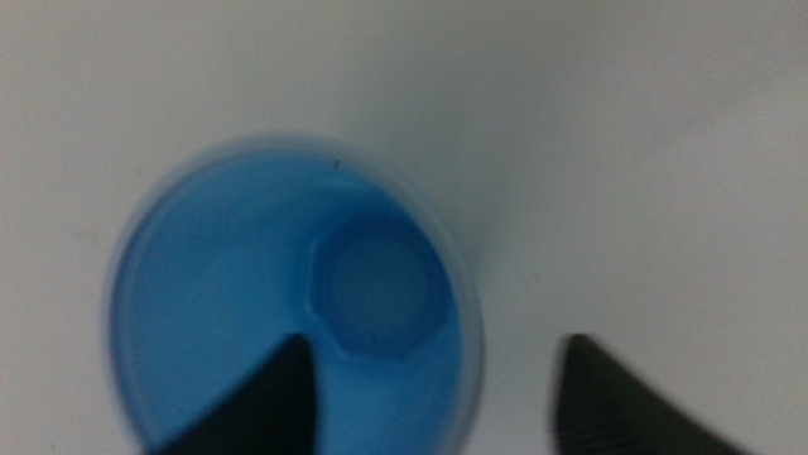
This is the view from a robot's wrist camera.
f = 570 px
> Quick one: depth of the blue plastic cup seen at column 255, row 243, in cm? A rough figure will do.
18
